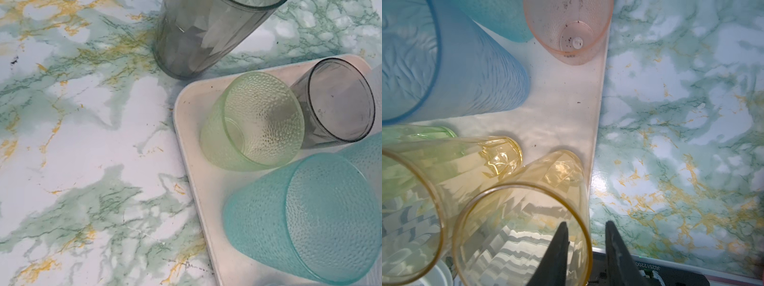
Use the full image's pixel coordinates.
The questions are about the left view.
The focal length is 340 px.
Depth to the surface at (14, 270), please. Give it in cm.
25.9
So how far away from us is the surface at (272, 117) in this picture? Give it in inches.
10.4
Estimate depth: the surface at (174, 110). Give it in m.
0.318
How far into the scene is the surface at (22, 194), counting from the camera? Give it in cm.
27.2
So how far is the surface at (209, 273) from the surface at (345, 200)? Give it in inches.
5.4
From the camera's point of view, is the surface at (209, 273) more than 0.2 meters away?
yes
